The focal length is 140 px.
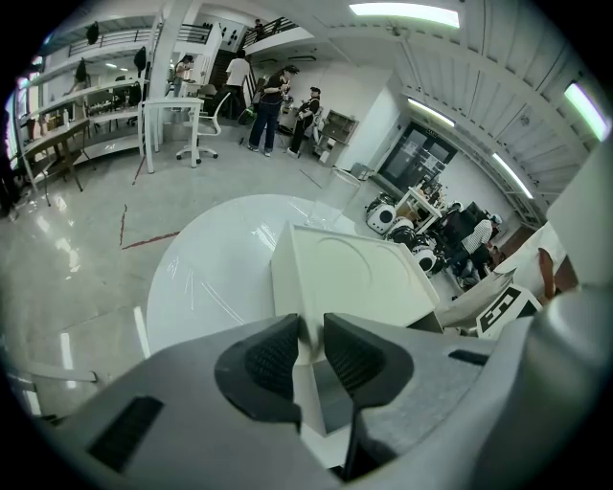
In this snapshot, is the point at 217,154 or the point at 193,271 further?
the point at 217,154

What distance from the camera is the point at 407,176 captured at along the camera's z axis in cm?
434.7

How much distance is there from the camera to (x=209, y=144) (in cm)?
187.3

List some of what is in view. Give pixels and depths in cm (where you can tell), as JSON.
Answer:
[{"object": "clear glass", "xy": [338, 187]}, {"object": "box", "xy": [354, 278], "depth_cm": 14.6}]

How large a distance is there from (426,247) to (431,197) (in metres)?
0.733

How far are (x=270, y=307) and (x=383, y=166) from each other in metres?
6.259

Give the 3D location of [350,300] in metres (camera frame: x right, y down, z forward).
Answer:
(0.042, 0.056, 0.132)

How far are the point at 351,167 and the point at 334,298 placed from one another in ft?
14.832

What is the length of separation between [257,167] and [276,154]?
0.917 m

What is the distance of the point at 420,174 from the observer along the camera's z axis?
404.8cm

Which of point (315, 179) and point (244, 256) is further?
point (315, 179)

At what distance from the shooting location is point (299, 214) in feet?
1.113

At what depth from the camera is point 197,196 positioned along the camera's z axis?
3.740 ft

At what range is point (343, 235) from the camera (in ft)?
0.565

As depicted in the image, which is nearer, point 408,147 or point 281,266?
point 281,266

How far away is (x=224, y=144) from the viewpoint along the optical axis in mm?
2089

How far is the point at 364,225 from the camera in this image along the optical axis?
2.054 meters

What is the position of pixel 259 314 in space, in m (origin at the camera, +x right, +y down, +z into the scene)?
(-0.062, 0.093, 0.172)
